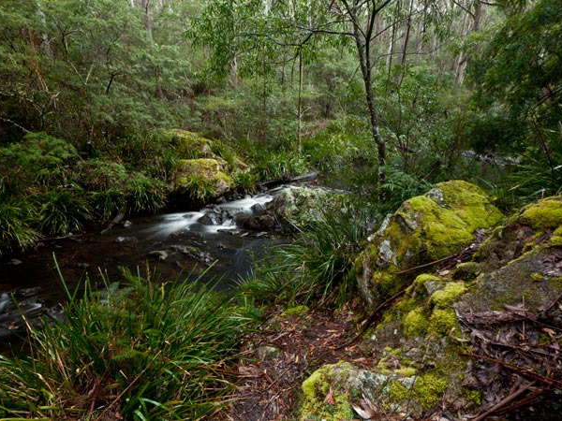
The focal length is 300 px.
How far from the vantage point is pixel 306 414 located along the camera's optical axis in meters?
1.74

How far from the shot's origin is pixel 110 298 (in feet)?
8.59

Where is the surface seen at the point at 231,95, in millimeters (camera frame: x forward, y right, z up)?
(14728, -2282, 5551)

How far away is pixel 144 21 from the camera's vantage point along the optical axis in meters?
15.7

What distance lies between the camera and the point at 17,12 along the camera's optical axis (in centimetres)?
773

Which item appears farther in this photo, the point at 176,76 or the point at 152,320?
the point at 176,76

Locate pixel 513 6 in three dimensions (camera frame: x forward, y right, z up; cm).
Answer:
(475, 402, 353)

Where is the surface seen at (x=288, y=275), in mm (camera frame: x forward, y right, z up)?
(4484, 130, -973)

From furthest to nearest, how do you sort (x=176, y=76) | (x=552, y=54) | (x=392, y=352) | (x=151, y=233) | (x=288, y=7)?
(x=176, y=76)
(x=151, y=233)
(x=288, y=7)
(x=552, y=54)
(x=392, y=352)

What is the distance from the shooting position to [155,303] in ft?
8.96

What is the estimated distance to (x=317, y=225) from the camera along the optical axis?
16.0 feet

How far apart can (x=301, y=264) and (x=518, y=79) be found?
15.1 feet

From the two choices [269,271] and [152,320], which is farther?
[269,271]

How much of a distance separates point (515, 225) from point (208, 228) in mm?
7971

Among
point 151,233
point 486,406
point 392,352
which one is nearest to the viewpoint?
point 486,406

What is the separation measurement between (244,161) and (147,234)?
624 cm

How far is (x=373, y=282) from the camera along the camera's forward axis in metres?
2.93

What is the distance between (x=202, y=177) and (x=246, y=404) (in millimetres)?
9378

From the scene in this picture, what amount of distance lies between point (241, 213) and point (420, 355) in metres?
8.42

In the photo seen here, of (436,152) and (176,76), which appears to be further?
(176,76)

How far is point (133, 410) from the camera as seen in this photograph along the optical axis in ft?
6.83

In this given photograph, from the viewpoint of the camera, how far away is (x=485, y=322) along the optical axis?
5.19 feet

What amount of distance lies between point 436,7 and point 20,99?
972cm
